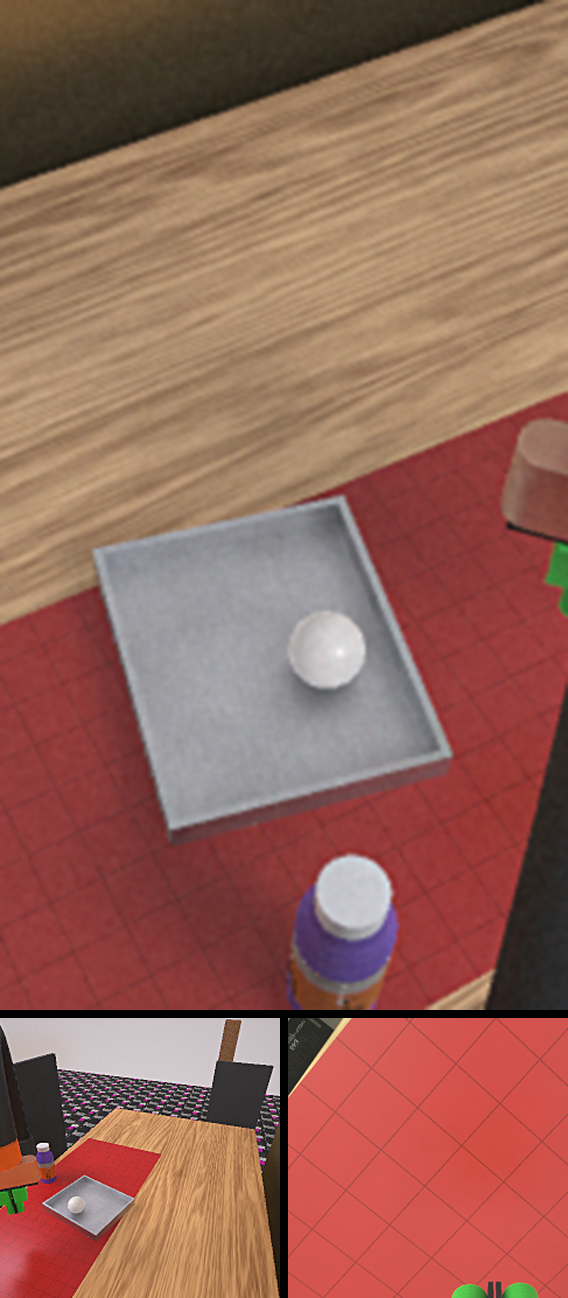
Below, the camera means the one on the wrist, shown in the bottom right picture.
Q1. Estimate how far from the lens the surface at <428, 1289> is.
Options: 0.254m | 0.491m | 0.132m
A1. 0.254m

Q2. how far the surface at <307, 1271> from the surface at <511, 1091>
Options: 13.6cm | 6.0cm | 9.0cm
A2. 13.6cm

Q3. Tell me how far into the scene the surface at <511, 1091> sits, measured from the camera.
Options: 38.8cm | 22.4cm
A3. 22.4cm

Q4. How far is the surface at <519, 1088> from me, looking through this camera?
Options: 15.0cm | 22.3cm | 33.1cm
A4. 22.3cm

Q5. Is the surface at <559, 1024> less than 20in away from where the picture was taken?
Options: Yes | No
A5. Yes

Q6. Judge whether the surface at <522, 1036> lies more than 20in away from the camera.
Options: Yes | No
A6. No

